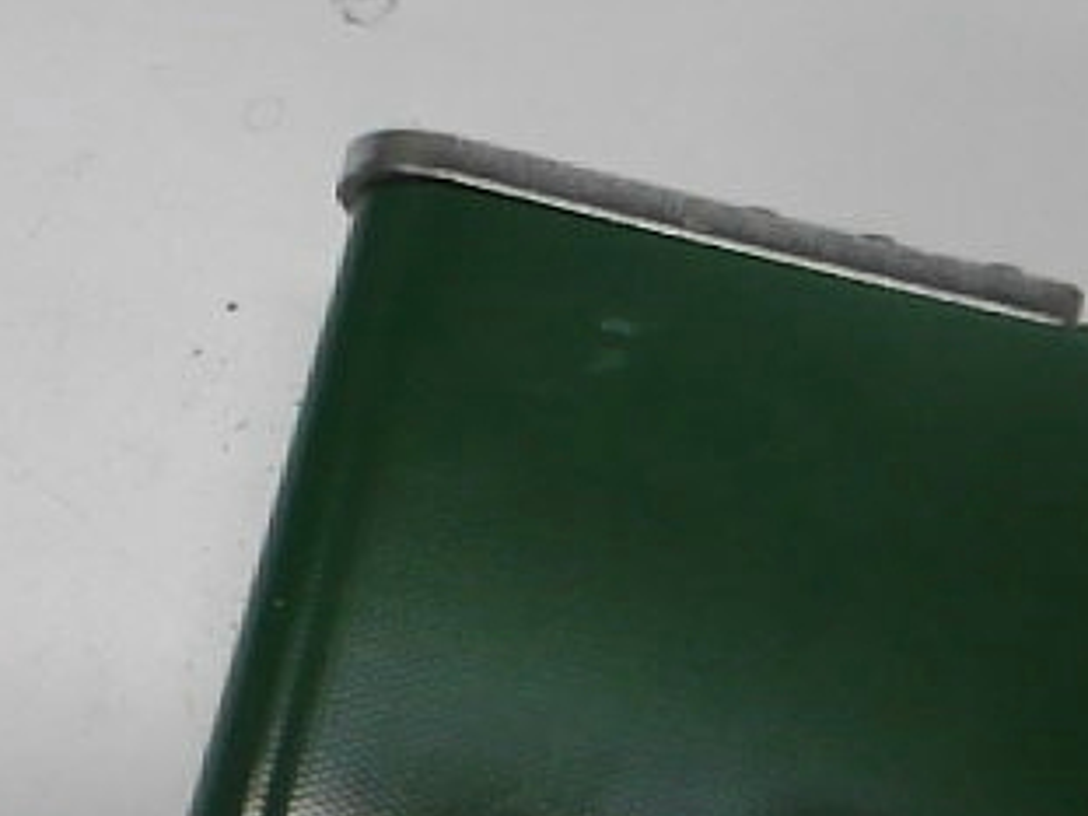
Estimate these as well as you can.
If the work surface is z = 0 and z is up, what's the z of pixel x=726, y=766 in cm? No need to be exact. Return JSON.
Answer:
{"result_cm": 7}
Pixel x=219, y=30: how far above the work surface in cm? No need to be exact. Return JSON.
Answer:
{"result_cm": 0}
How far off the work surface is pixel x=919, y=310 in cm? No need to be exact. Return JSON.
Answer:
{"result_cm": 7}
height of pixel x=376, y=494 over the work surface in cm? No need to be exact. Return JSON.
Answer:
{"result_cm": 7}
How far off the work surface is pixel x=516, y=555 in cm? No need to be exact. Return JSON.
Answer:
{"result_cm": 7}
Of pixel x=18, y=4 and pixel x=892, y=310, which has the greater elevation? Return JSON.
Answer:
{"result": "pixel x=892, y=310"}
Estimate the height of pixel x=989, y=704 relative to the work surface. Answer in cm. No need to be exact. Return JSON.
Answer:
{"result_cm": 7}
